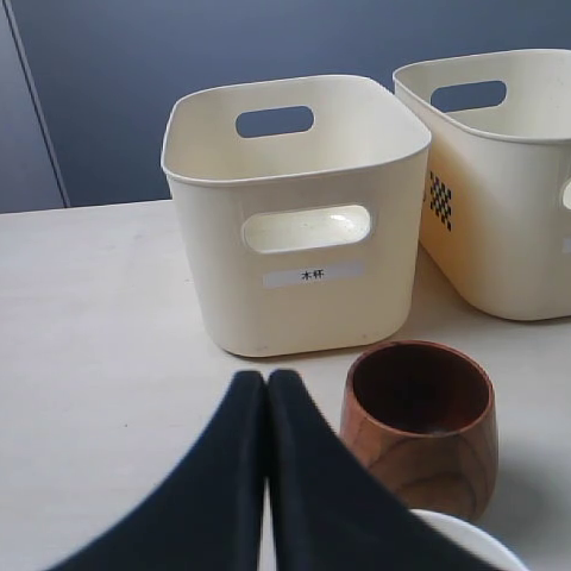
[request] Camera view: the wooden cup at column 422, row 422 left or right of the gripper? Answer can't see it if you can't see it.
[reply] Right
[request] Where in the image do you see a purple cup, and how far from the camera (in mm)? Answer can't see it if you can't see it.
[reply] can't see it
